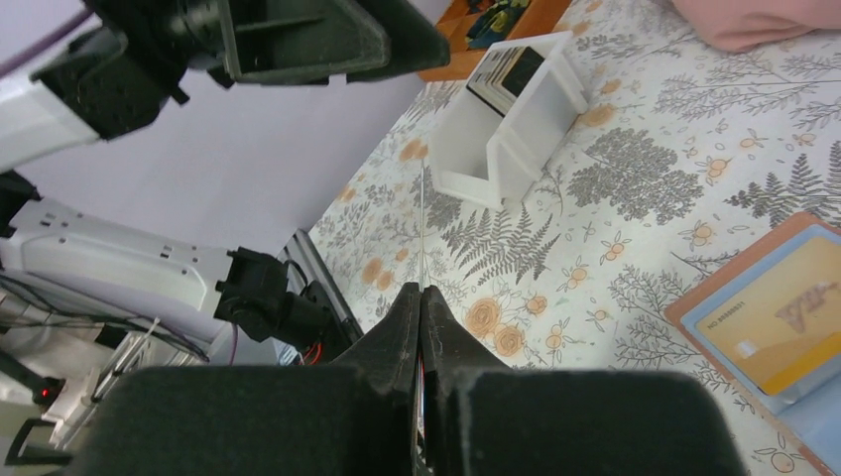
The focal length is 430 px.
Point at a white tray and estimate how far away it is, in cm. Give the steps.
Position in the image: (496, 149)
Opposite edges: (456, 197), (568, 33)
Apparent span = √((568 − 456)² + (197 − 33)²) = 199 px
True span ≈ 19.4 cm
Distance = focal length × true span ÷ apparent span = 430 × 19.4 ÷ 199 = 41.9 cm
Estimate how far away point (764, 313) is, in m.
0.246
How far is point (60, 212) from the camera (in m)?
0.421
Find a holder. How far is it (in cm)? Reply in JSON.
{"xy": [774, 317], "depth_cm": 24.1}
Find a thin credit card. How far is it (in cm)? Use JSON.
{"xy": [421, 233], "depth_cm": 54.3}
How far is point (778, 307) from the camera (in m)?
0.243
